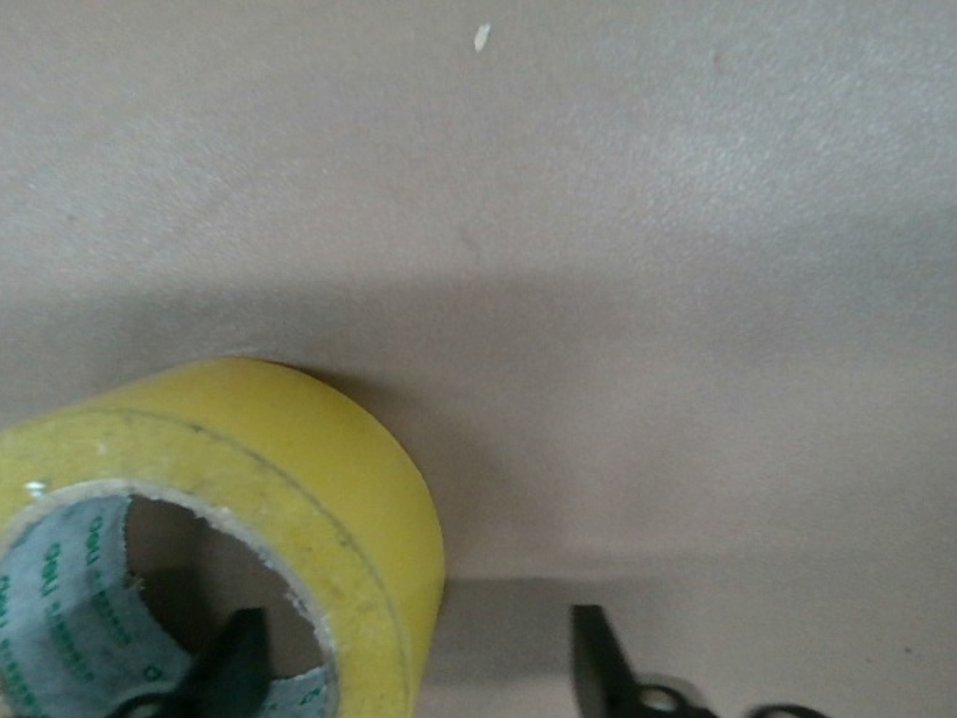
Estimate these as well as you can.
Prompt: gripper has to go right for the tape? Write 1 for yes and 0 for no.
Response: 0

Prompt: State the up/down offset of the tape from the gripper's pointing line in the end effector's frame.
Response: Shift 24 millimetres up to line up.

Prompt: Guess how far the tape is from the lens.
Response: 165 millimetres or so.

